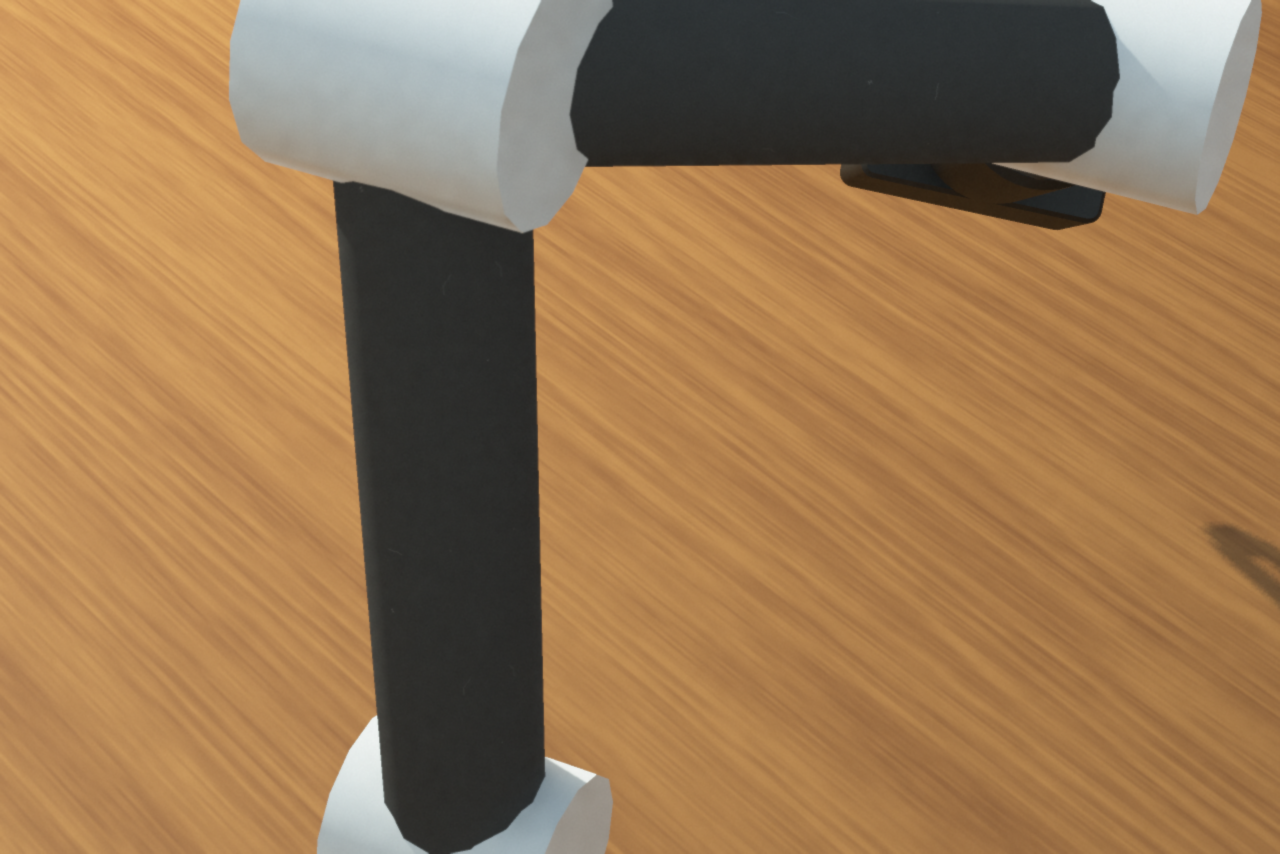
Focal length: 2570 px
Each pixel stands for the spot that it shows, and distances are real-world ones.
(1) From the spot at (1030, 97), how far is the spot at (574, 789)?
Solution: approx. 24.5 cm
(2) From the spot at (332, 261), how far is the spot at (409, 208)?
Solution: approx. 60.2 cm
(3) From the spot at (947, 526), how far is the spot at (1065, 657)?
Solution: approx. 8.6 cm
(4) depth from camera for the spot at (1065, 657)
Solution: approx. 101.0 cm
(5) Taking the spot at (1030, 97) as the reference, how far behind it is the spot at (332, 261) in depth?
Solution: approx. 51.1 cm
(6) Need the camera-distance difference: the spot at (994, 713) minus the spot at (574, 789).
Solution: approx. 21.9 cm
